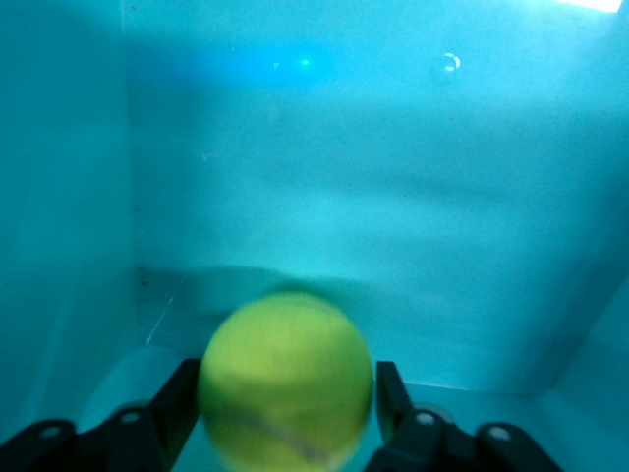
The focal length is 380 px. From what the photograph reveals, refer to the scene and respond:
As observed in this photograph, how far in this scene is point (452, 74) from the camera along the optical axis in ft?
0.45

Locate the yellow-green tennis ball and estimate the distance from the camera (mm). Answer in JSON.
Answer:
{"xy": [285, 378], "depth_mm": 130}

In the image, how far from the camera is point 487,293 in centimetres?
17.9

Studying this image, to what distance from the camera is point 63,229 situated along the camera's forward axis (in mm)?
120

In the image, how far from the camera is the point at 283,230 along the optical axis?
16.3cm

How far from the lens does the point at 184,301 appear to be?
7.02 inches

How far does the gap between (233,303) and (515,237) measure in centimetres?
13.1

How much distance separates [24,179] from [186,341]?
111mm

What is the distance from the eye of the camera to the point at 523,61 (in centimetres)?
13.4

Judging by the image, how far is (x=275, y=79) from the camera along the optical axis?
136 mm

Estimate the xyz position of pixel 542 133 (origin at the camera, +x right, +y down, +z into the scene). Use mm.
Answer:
(87, -40, 146)

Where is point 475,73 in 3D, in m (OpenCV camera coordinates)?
(0.057, -0.059, 0.136)

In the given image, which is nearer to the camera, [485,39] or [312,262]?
[485,39]

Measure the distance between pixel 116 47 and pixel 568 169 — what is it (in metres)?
0.17

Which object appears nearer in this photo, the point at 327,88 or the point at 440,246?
the point at 327,88

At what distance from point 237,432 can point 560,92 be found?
168 mm

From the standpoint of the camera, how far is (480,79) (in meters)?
0.14

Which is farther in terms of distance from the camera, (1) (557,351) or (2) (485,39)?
(1) (557,351)
